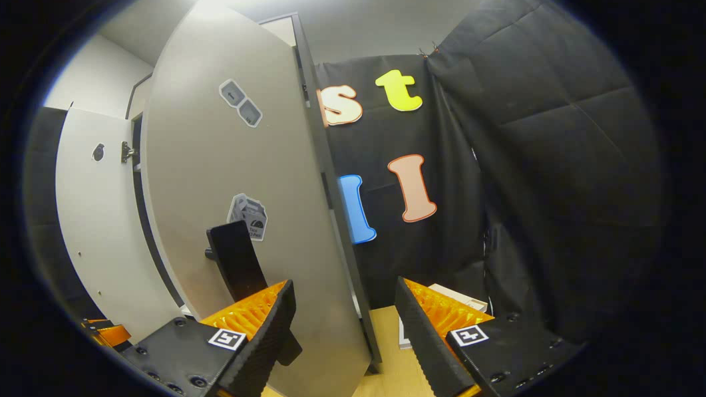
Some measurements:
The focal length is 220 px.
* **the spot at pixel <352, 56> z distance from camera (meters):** 0.894
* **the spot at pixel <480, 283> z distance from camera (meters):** 0.768
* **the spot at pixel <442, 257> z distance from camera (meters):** 0.833
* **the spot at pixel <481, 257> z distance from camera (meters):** 0.789
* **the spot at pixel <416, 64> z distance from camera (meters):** 0.876
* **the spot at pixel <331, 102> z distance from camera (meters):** 0.796
